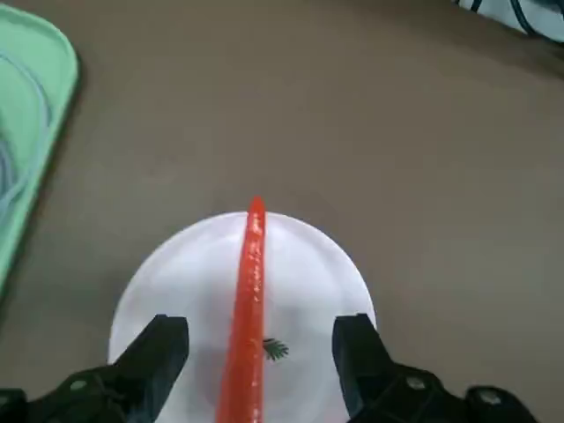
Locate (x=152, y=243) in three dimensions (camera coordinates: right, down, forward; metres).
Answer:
(-0.095, 0.020, 0.243)

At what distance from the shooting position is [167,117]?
9.98 inches

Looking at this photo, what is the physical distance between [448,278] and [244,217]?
0.181 metres

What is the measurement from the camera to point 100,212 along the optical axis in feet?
0.780

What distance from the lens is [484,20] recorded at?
0.322 metres

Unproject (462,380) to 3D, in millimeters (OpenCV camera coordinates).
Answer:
(146, 136, 279)

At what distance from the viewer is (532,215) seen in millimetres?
308

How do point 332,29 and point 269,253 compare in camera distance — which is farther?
point 332,29

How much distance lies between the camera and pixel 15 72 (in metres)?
0.234

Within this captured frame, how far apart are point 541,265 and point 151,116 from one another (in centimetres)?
35.5

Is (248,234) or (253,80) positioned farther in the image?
(253,80)

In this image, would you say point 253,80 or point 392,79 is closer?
point 253,80

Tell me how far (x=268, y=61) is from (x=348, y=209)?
136mm

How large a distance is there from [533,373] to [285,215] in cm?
25.6

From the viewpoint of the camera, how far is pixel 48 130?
0.760ft

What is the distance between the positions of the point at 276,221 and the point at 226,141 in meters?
0.073

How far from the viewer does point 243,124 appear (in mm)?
265

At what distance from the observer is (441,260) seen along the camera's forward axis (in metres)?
0.286

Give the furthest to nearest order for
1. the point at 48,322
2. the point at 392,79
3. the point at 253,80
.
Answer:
1. the point at 392,79
2. the point at 253,80
3. the point at 48,322

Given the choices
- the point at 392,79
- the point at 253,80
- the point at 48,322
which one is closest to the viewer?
the point at 48,322

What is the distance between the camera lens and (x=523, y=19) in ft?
1.027

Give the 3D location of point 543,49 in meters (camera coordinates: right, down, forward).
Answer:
(0.253, -0.162, 0.331)

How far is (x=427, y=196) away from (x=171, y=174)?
21.0 cm
